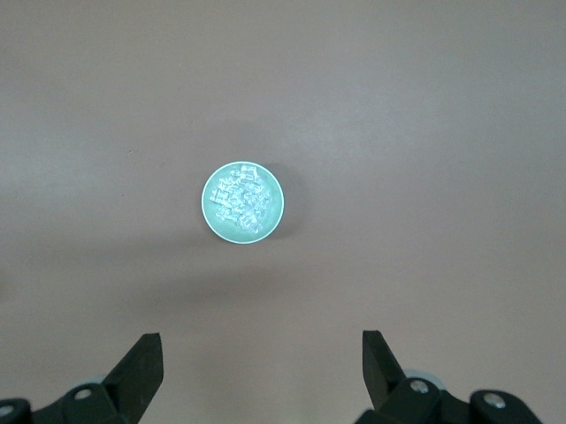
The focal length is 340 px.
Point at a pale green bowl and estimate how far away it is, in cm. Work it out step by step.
Pixel: (226, 230)
Opposite edges: (202, 202), (283, 202)
Span in the image = 283 − 202 = 81 px
True span ≈ 13.4 cm
Distance from the camera = focal length × true span / span in the image = 340 × 13.4 / 81 = 56.2 cm
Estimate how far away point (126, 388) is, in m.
0.117
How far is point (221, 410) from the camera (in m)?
0.658
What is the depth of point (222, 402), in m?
0.656
